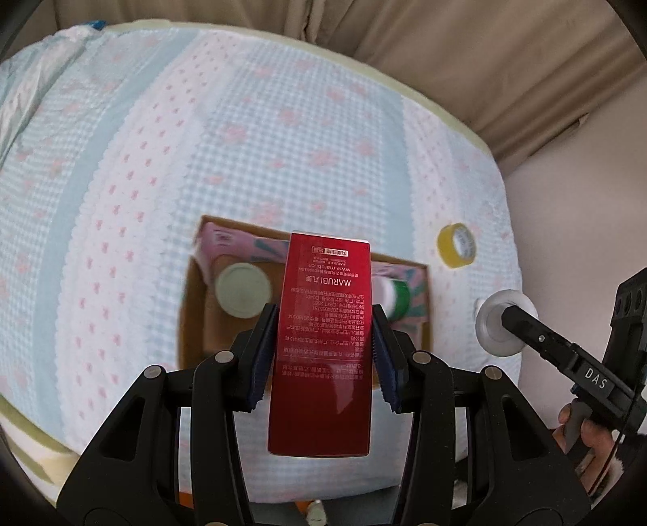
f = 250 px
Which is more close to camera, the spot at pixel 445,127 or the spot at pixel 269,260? spot at pixel 269,260
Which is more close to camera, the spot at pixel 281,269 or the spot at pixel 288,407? spot at pixel 288,407
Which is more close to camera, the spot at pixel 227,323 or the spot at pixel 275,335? spot at pixel 275,335
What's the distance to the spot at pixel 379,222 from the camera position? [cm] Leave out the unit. 44
